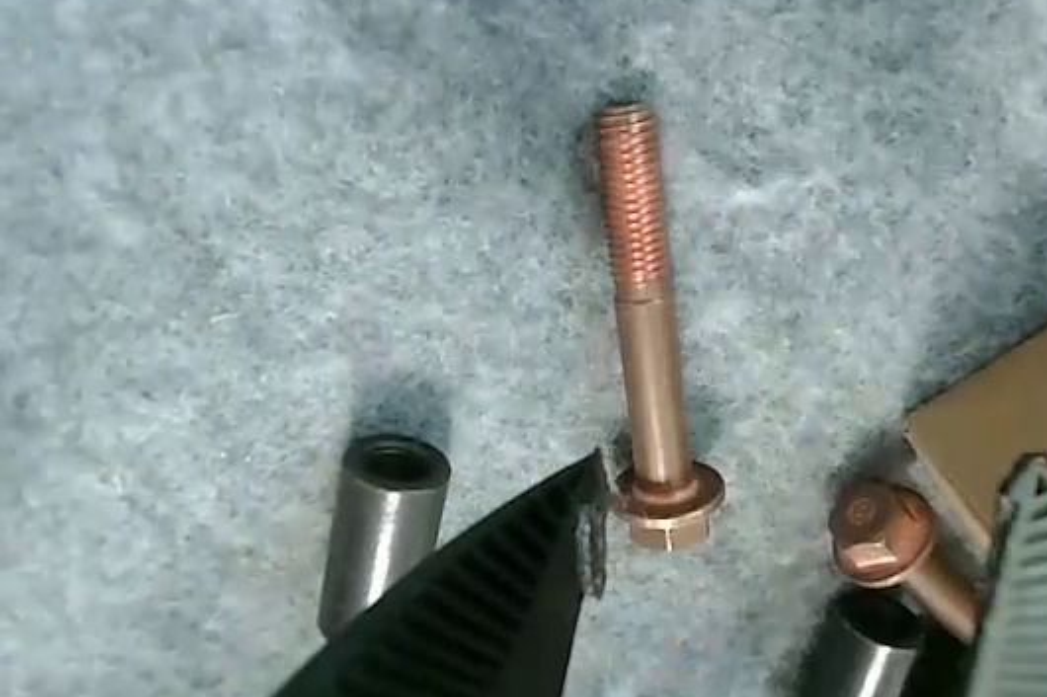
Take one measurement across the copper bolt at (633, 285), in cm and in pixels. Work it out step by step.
Real size: about 7.5 cm
Edges: (600, 113), (683, 545)
Size in pixels = sqrt((683 - 600)^2 + (545 - 113)^2) = 440 px
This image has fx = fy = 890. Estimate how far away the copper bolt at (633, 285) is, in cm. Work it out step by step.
Depth = focal length * real size / size in pixels = 890 * 7.5 / 440 = 15.2 cm
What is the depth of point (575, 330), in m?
0.153
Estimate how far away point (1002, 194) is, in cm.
15.8
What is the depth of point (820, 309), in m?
0.160
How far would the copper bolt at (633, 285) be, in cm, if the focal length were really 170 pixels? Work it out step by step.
Depth = focal length * real size / size in pixels = 170 * 7.5 / 440 = 2.9 cm
